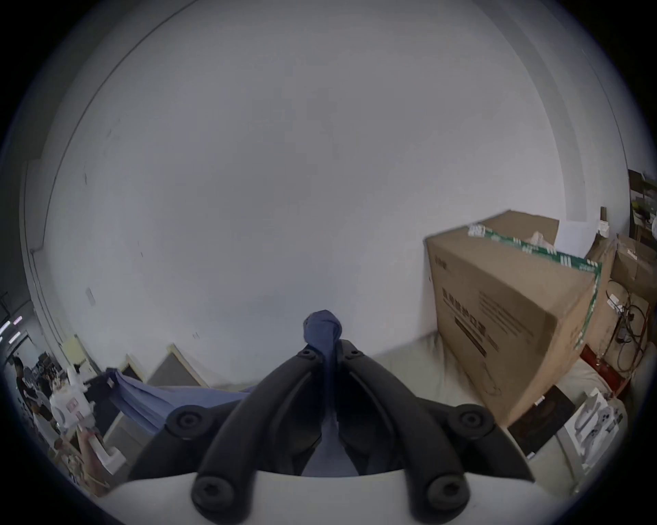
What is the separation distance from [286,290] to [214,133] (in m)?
0.722

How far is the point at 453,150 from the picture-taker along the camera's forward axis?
1.936 feet

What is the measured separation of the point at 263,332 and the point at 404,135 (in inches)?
40.57

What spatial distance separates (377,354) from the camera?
88.8cm

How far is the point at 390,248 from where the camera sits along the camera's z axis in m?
0.733

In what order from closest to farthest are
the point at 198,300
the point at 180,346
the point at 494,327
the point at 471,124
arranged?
the point at 494,327 < the point at 471,124 < the point at 198,300 < the point at 180,346

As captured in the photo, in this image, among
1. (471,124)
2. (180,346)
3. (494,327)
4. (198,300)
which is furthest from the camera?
(180,346)

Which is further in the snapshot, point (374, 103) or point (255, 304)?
point (255, 304)

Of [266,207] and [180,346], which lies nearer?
[266,207]

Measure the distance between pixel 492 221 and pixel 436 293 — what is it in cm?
40.8

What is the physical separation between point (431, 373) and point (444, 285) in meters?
0.382

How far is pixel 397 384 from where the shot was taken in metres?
0.063

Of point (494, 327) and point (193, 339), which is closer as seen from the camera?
point (494, 327)

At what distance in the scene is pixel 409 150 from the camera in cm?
60.7

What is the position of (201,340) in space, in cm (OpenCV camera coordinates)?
(-70.7, 43.7, 88.1)

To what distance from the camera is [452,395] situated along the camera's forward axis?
0.521 m

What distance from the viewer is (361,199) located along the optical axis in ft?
2.218

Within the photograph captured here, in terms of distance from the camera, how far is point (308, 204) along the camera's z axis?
2.239 ft

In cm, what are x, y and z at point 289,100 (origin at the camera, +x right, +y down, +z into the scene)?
(-14.6, -60.9, 55.1)

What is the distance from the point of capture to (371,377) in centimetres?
6.9

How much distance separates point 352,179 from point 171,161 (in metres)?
0.807

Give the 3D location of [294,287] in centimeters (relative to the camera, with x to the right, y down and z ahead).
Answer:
(-13.8, 10.2, 78.1)

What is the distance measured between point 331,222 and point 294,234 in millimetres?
142
